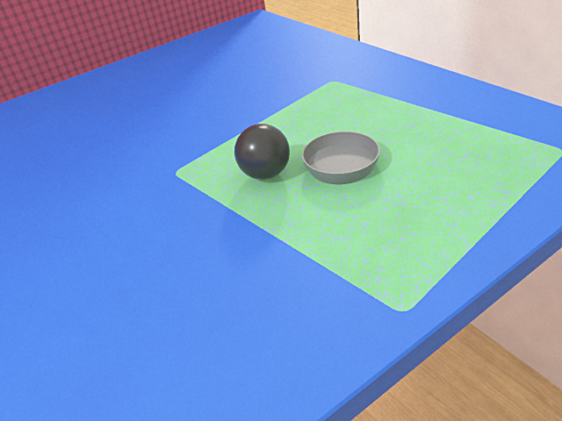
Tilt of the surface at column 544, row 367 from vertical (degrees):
0
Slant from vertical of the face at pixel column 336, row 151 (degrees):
90
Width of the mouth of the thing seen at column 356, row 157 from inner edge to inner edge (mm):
76
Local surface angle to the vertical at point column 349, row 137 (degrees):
16
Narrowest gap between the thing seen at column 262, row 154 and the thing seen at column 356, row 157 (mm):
13
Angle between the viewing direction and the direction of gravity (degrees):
51
